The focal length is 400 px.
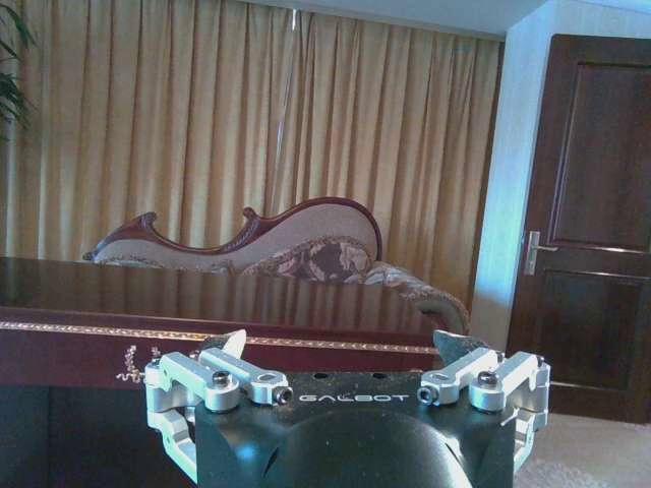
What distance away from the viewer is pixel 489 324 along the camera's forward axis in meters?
2.418

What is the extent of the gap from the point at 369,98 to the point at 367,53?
0.313 m

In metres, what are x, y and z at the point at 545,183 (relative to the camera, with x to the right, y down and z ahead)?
(1.191, -0.334, 2.092)

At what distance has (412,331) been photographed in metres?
0.805

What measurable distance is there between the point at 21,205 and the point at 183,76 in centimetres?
139.4

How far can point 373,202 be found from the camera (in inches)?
116.49

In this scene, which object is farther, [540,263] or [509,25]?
[509,25]

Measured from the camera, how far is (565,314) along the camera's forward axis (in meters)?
2.136

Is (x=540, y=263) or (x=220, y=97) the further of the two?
(x=220, y=97)

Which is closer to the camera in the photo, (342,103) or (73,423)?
(73,423)

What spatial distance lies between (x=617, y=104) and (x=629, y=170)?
1.126ft

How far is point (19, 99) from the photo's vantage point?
221.6 centimetres

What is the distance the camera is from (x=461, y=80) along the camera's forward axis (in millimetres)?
2934

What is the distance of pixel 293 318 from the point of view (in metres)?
0.817

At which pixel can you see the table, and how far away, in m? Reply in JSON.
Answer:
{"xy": [154, 306], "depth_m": 0.804}

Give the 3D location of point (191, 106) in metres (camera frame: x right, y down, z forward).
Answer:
(-0.886, -0.964, 2.718)

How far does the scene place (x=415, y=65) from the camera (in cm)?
287.9

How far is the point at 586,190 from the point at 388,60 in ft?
5.231
